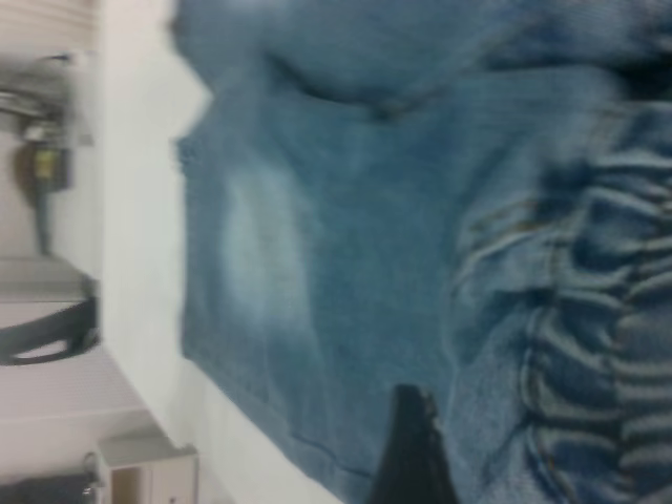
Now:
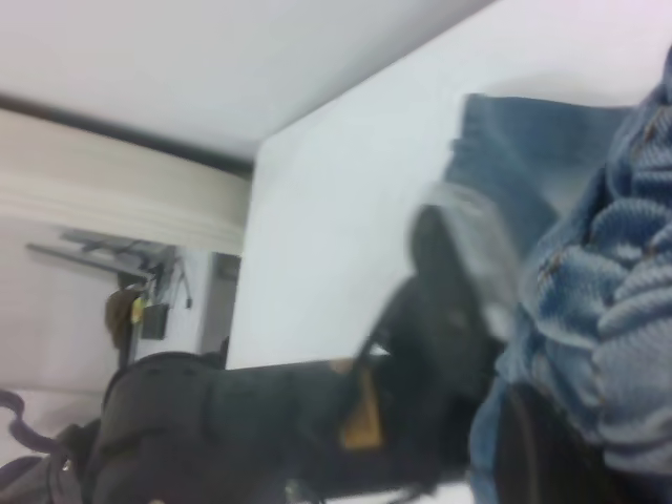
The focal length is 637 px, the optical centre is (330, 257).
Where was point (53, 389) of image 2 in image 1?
out of view
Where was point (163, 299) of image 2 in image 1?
[62, 145]
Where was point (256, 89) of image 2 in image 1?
out of view
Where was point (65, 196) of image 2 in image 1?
out of view
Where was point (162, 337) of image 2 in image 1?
[69, 186]
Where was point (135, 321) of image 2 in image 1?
[43, 176]
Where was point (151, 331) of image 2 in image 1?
[58, 181]
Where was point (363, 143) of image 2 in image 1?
out of view
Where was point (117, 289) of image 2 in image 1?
[17, 140]
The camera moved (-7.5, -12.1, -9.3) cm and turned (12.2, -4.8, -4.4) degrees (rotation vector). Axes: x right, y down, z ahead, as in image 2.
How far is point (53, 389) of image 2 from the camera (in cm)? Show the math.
In image 1: out of view, so can't triangulate
Estimated depth ~ 291.4 cm
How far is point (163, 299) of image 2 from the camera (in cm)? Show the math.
In image 1: (62, 145)
Lens distortion: small
Without the rotation = (62, 145) rotated by (-12.2, 4.8, 4.4) degrees = (131, 266)
Parallax in y = 266 - 299 = -33 px
Pixels from centre = 266 - 257 = 9 px
Depth = (focal length * move down - pixels from centre * move ahead) / parallax = (637 * (-12.1) - 9 * (-9.3)) / (-33) = (-7707.7 - (-83.7)) / (-33) = -7624 / (-33) = 231.0 cm
